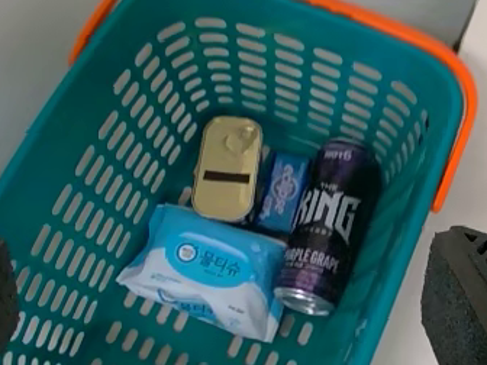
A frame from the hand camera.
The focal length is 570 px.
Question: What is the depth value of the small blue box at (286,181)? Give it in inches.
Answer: approx. 21.4 in

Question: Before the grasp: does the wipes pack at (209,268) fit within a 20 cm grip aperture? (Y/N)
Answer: Y

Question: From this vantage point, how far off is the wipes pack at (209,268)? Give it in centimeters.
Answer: approx. 49.6 cm

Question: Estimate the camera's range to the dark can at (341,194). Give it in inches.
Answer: approx. 19.5 in

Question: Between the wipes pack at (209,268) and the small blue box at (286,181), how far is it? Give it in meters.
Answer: approx. 0.114 m

